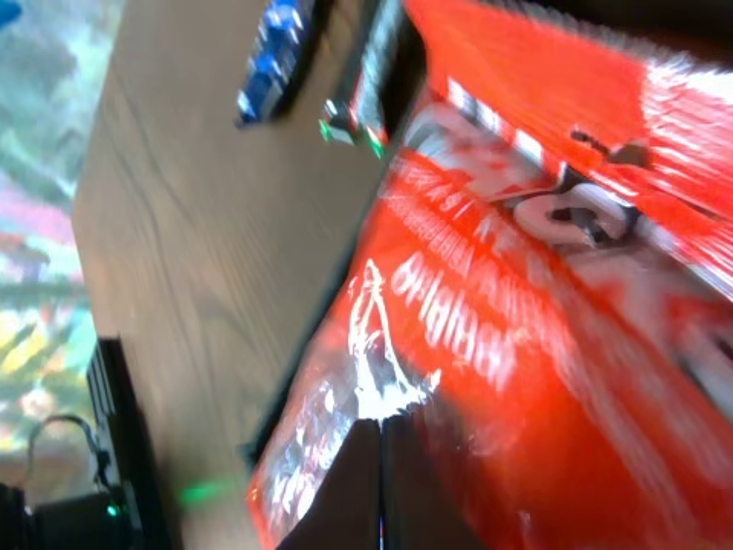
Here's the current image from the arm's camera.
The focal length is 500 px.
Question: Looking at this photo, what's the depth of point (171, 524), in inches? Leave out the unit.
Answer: 16.3

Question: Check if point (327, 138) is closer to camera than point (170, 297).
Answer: Yes

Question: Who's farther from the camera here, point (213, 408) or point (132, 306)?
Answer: point (132, 306)

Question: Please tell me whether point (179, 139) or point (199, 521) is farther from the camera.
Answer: point (179, 139)

